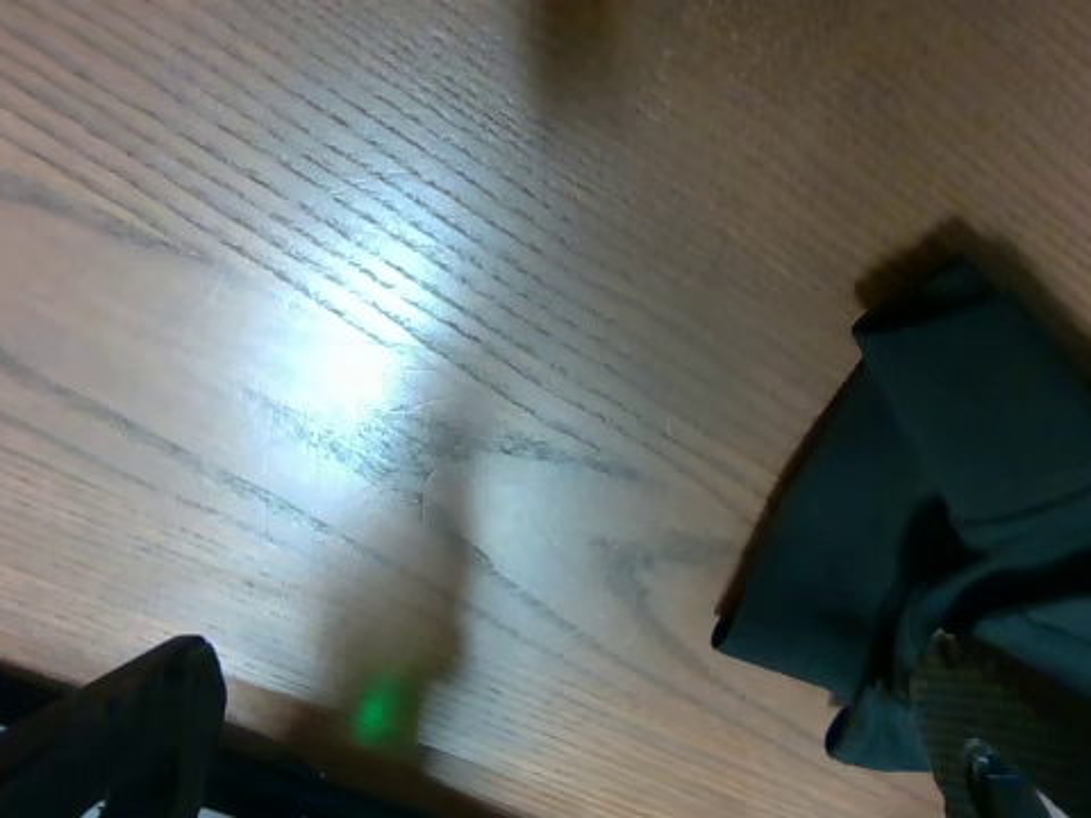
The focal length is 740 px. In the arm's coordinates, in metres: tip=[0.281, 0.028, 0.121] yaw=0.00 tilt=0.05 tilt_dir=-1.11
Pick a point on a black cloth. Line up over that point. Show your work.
Black cloth: pixel (985, 510)
Where the gripper would land: (557, 307)
Gap right in the picture ≈ 0.117 m
Gap up in the picture ≈ -0.043 m
Picture right, in the arm's axes = (cos(yaw), sin(yaw)) = (cos(0.00), sin(0.00)) = (1.000, 0.000)
Picture up, in the arm's axes = (-sin(yaw), cos(yaw)) = (0.000, 1.000)
Move = gap right · picture right + gap up · picture up = 0.117 · (1.000, 0.000) + (-0.043) · (0.000, 1.000) = (0.117, -0.043) m
Goal = tip + move = (0.281, 0.028) + (0.117, -0.043) = (0.398, -0.015) m
Length of the move = √(0.117² + (-0.043)²) = 0.125 m
Lined up before the move (within 0.02 m)? 0.125 ≥ 0.02, so no
